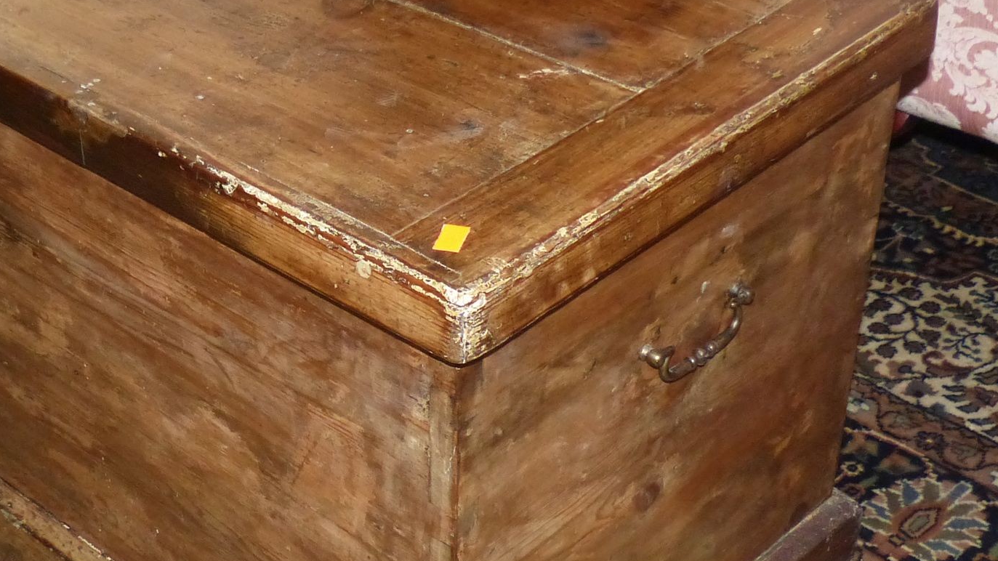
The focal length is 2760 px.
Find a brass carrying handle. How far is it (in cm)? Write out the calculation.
Location: (706, 347)
Edges: (660, 374), (754, 298)
Size in pixels = sqrt((754 - 660)^2 + (374 - 298)^2) = 121 px
True size: about 8.1 cm
Depth = focal length * true size / size in pixels = 2760 * 8.1 / 121 = 184.8 cm
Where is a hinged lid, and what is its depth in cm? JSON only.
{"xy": [298, 22], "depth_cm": 190.2}
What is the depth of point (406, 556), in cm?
179.7
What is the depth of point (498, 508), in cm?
177.6
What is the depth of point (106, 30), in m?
1.90
